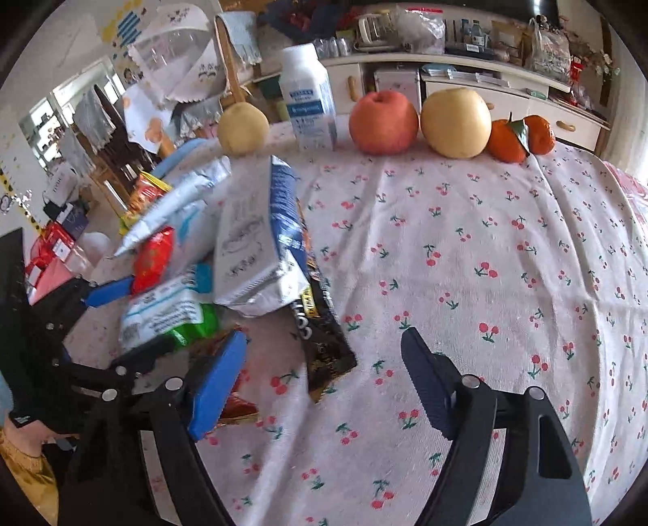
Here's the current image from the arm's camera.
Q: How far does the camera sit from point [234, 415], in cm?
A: About 10.7 cm
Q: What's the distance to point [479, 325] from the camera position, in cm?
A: About 12.7 cm
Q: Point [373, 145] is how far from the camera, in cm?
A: About 23.3 cm
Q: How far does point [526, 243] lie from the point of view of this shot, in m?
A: About 0.147 m
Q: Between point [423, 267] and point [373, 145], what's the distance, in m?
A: About 0.147 m
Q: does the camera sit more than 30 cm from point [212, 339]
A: No
